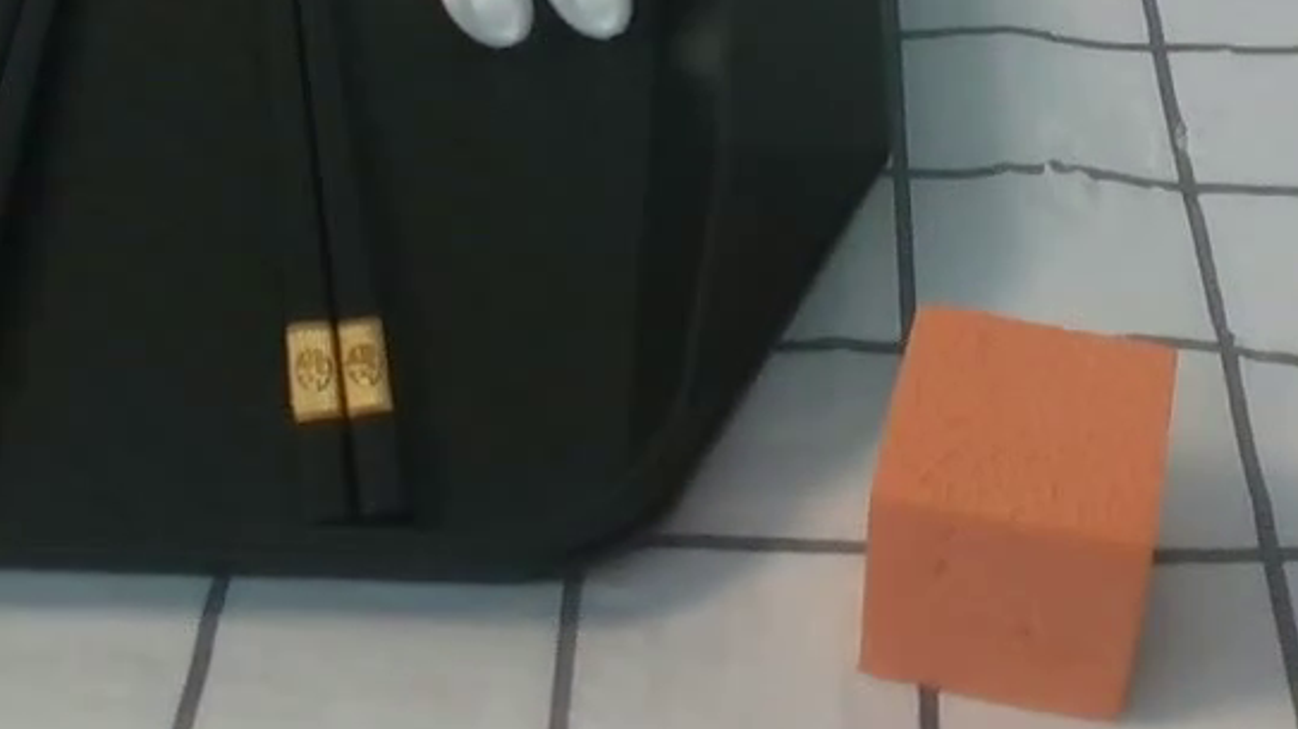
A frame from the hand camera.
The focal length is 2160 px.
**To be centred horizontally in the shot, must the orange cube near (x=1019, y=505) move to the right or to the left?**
left

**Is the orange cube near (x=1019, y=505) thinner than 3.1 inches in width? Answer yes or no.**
Yes

